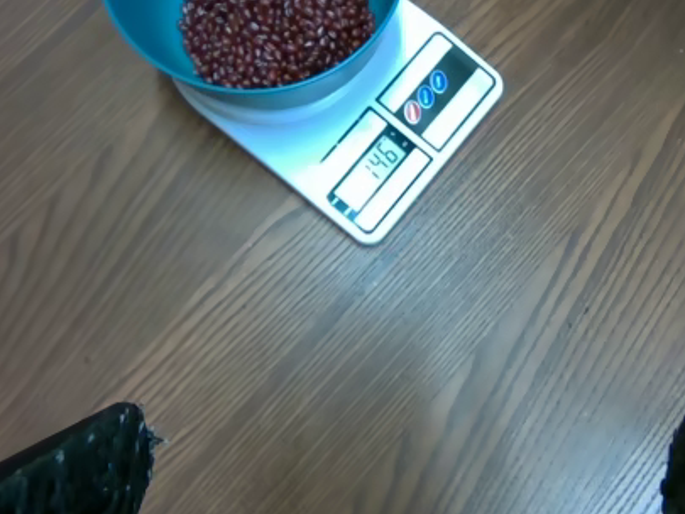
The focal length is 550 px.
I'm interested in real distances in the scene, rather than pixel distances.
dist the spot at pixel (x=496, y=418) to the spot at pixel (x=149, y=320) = 23 cm
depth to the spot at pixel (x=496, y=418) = 35 cm
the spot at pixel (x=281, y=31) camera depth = 34 cm
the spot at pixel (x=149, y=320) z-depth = 38 cm
